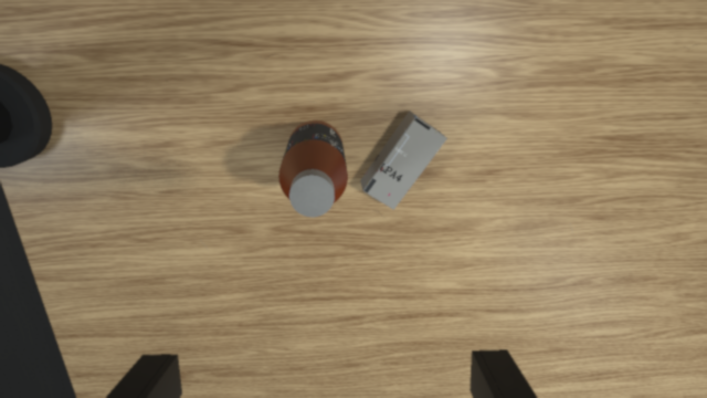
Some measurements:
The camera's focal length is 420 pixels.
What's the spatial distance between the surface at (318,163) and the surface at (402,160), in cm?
11
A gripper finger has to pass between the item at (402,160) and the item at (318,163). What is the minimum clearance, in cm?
3
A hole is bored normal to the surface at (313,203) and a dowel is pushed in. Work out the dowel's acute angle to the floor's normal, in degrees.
0
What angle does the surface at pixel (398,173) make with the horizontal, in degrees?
0
